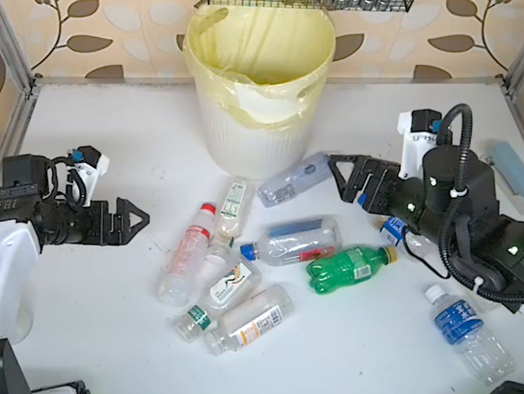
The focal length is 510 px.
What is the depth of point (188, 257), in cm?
90.0
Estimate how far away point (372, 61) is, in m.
1.216
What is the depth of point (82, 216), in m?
0.738
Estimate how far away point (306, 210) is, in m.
0.995
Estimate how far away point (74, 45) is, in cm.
119.1
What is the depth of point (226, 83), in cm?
82.4
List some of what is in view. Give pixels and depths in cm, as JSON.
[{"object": "clear bottle red cap", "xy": [184, 264], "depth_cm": 87.6}, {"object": "white ribbed trash bin", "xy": [260, 104], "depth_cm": 83.7}, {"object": "yellow bin liner bag", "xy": [274, 64], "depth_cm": 105.9}]
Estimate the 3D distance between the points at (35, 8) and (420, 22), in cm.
84.0
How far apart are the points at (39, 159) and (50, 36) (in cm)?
55.1
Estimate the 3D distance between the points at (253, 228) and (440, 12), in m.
0.617
